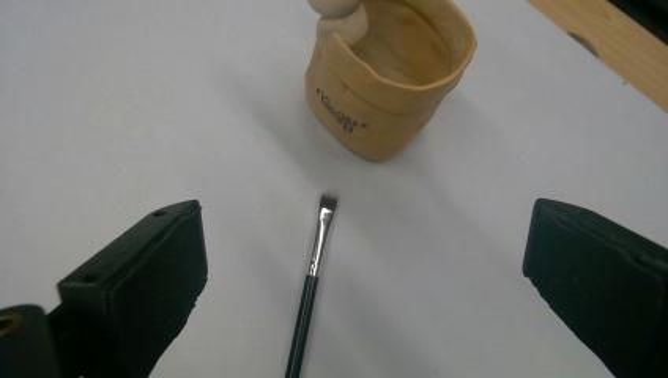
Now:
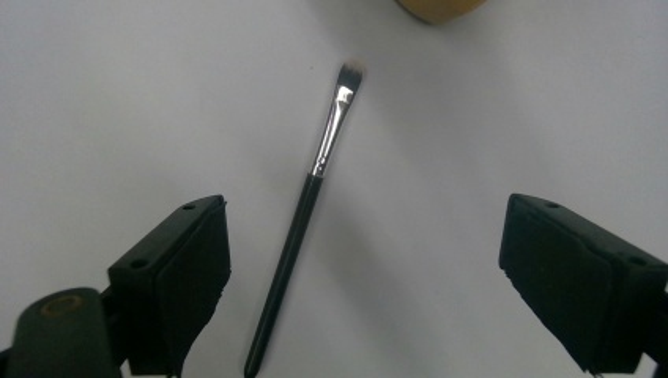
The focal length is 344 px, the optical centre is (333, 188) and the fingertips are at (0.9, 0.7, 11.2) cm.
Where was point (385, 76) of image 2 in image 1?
[353, 198]
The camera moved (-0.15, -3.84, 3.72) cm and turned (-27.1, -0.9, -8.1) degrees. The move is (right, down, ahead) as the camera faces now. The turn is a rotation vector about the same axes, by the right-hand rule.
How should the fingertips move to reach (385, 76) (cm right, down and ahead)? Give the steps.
Same point in image 1: (353, 198)
Lens distortion: small
Corrected for the turn = (353, 198) rotated by (27.1, 0.9, 8.1) degrees = (372, 29)
Disparity in y = 29 − 76 = -47 px
Pixels from centre = 29 − 188 = -159 px
Depth = (focal length × move down − pixels from centre × move ahead) ÷ disparity = (344 × (-3.84) − (-159) × 3.72) ÷ (-47) = (-1320.96 − (-591.48)) ÷ (-47) = -729.48 ÷ (-47) = 15.5 cm
Right of the camera = (x − centre x) × depth ÷ focal length = (385 − 333) × 15.5 ÷ 344 = 2.3 cm
Down from the camera = (y − centre y) × depth ÷ focal length = (76 − 188) × 15.5 ÷ 344 = -5.0 cm
From the fingertips = (right, down, depth) − fingertips = (2.3, -5.0, 15.5) − (0.9, 0.7, 11.2) = (1.4, -5.7, 4.3) cm
Is that point where the fingertips would close? no
